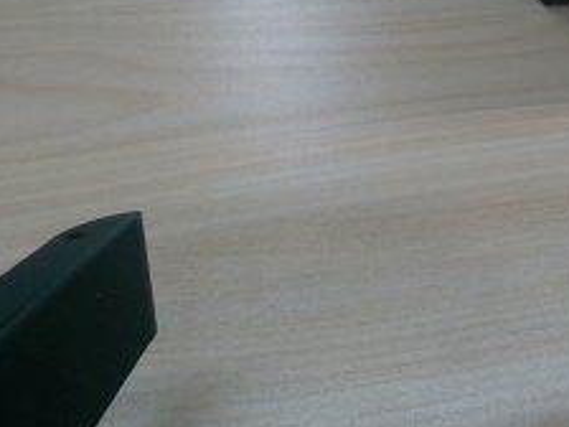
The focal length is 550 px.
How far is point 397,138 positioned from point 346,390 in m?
0.079

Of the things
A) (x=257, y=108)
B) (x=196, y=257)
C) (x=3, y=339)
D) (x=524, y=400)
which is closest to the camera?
(x=3, y=339)

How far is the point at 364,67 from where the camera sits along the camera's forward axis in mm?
187

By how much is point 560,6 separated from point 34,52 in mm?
198

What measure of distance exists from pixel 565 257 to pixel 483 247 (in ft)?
0.070

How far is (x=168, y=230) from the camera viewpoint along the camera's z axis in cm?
14.8

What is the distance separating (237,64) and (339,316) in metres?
0.100

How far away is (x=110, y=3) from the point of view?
21.5cm

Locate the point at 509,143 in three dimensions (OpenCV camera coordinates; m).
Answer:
(0.069, -0.021, 0.161)

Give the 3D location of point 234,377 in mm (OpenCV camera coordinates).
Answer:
(-10, 35, 122)

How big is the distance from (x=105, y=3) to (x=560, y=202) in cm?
17.6

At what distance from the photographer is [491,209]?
146mm

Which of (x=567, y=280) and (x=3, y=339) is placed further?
(x=567, y=280)

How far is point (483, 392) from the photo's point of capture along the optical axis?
11.6 cm

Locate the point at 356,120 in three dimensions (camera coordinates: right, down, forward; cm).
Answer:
(2.3, -2.9, 17.0)

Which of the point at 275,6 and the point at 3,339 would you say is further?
the point at 275,6

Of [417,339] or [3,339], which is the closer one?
[3,339]

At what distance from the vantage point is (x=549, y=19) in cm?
20.2

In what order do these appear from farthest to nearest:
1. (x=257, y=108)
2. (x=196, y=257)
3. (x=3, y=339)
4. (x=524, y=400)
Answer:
(x=257, y=108) > (x=196, y=257) > (x=524, y=400) > (x=3, y=339)

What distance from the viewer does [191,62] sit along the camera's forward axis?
0.191 meters

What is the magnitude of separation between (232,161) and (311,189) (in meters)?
0.025

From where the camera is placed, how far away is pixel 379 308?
13.0cm

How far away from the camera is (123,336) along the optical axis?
0.086 metres
